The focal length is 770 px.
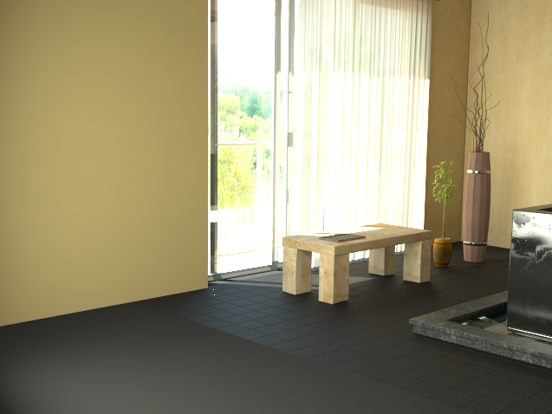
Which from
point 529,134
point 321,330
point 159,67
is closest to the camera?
point 321,330

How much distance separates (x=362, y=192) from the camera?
6679 millimetres

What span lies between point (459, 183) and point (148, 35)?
12.8 ft

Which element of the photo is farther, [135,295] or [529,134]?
[529,134]

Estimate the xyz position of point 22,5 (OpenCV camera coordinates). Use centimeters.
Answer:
(-145, -116, 452)

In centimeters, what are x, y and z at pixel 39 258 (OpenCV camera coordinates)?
(-143, 31, 474)

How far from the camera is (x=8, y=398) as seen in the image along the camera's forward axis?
347cm

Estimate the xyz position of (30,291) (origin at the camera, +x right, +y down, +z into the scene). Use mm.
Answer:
(-1479, 512, 4724)

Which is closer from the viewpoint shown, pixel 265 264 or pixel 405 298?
pixel 405 298

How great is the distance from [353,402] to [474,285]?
267 cm

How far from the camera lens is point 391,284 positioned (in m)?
5.81

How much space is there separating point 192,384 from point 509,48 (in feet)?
16.7

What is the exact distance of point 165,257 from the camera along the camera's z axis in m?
5.37

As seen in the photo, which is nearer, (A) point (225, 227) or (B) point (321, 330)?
(B) point (321, 330)

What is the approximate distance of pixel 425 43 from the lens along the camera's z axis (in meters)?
7.09

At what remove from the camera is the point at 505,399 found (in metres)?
3.45

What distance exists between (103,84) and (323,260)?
1834 millimetres

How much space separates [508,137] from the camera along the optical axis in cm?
739

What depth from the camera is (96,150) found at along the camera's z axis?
16.2 ft

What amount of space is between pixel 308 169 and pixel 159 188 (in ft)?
4.62

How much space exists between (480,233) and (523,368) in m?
2.91

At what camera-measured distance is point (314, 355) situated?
4.09 m

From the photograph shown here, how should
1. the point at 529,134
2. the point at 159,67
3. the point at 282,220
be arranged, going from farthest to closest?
the point at 529,134 → the point at 282,220 → the point at 159,67
